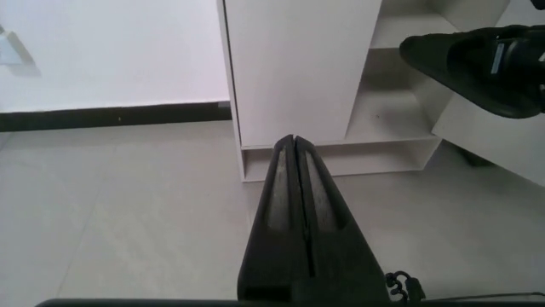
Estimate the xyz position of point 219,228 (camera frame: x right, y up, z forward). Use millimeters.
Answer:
(-85, -125, 472)

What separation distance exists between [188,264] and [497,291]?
473 mm

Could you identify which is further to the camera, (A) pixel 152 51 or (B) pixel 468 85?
(A) pixel 152 51

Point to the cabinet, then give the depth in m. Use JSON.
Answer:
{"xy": [297, 69], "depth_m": 0.361}

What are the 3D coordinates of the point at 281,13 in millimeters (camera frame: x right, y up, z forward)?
(14, 159, 308)

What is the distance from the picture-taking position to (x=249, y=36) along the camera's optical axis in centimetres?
32.3

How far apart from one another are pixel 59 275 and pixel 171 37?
0.432 meters

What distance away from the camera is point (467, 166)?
22.41 inches

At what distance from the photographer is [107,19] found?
18.58 inches

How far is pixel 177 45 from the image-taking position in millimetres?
512

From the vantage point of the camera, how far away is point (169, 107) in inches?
23.57

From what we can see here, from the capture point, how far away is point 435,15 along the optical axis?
1.463 ft

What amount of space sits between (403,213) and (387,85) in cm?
25.1

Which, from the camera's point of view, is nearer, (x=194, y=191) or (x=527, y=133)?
(x=527, y=133)

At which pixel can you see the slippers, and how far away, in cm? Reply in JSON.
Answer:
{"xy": [477, 63], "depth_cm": 25.6}

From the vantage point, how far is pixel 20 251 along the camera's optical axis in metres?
0.446

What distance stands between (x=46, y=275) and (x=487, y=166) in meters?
0.828

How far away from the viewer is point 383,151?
22.44 inches

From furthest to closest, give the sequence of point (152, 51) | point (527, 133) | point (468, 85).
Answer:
point (152, 51) → point (527, 133) → point (468, 85)
